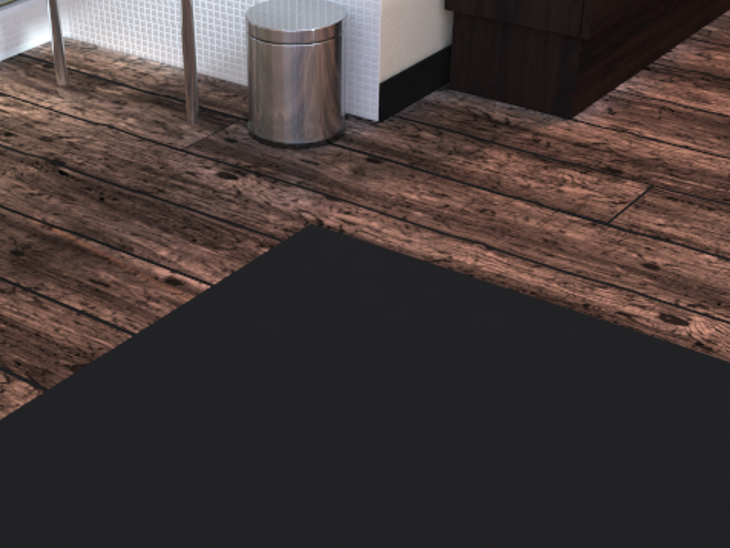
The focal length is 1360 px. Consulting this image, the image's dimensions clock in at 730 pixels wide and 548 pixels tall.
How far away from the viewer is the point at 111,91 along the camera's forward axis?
10.7 ft

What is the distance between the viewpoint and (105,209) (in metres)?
2.74

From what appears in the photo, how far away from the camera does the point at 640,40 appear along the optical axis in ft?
10.9

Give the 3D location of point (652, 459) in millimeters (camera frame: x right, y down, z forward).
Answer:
(163, 106, 797)

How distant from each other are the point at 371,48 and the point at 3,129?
0.86 meters

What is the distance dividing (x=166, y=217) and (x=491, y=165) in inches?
28.0

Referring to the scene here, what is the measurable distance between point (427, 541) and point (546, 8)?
2.43 metres

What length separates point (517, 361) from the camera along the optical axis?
34.6 inches

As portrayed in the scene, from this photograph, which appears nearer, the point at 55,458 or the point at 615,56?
the point at 55,458

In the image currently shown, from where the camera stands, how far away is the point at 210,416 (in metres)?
0.82

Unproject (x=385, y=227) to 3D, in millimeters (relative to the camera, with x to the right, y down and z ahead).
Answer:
(39, -90, 2682)

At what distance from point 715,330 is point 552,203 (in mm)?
513

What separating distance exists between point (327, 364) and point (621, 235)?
1.87 metres

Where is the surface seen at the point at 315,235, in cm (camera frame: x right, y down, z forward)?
(-4, -3, 102)

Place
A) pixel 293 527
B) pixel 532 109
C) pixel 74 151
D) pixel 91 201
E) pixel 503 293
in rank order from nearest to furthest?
pixel 293 527, pixel 503 293, pixel 91 201, pixel 74 151, pixel 532 109

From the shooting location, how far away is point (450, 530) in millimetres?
740

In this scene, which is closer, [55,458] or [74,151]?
[55,458]

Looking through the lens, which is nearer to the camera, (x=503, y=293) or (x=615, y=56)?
(x=503, y=293)

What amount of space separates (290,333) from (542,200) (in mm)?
1942

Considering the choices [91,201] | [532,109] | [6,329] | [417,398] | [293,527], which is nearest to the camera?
[293,527]

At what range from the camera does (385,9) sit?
299 centimetres

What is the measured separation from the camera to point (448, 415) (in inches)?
32.6

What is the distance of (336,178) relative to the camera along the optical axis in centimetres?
287
